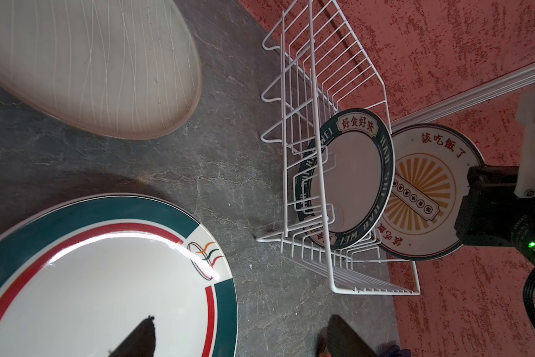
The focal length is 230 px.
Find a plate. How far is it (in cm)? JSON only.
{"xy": [437, 154], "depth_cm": 33.1}
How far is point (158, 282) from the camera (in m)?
0.203
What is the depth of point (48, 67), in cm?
17.6
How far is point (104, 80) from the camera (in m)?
0.204
